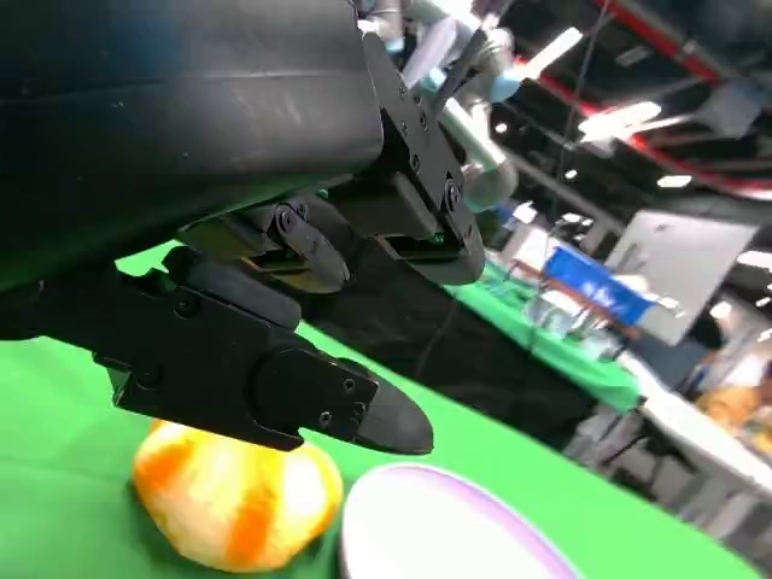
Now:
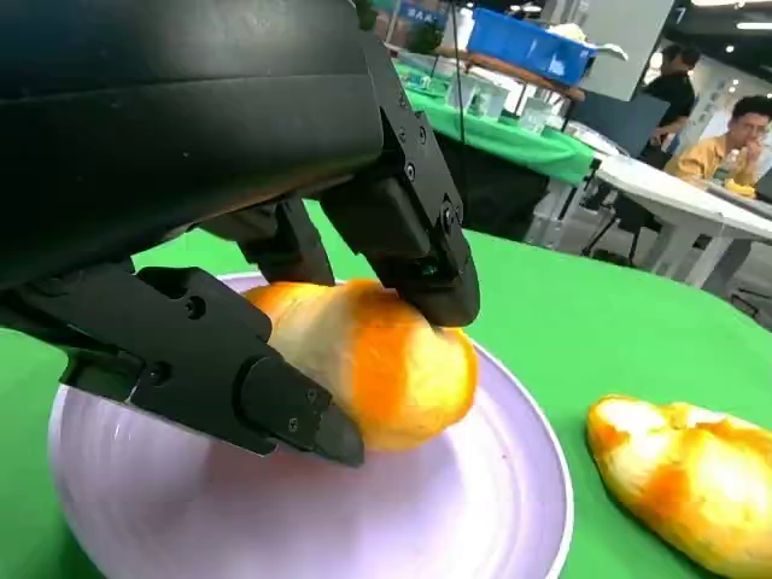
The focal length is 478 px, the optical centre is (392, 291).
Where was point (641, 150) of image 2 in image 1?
[678, 382]
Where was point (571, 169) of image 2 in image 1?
[618, 398]
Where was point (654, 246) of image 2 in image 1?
[686, 487]
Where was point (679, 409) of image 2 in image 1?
out of view
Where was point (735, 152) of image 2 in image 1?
[766, 408]
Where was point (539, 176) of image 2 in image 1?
[589, 397]
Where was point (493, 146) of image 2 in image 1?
[555, 360]
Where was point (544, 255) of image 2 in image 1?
[599, 483]
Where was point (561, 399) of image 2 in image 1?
out of view
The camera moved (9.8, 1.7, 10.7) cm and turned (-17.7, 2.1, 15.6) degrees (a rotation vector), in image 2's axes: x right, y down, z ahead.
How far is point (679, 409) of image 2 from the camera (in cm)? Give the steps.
Match in image 1: out of view, so can't triangulate
Depth by eye ≈ 26.1 cm
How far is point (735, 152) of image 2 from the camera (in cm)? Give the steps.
Match in image 1: (766, 408)
Lens distortion: small
Without the rotation = (766, 408) rotated by (17.7, -2.1, -15.6) degrees = (738, 159)
Shift in y = 159 − 152 = 7 px, too small to triangulate
Depth by eye ≈ 226.4 cm
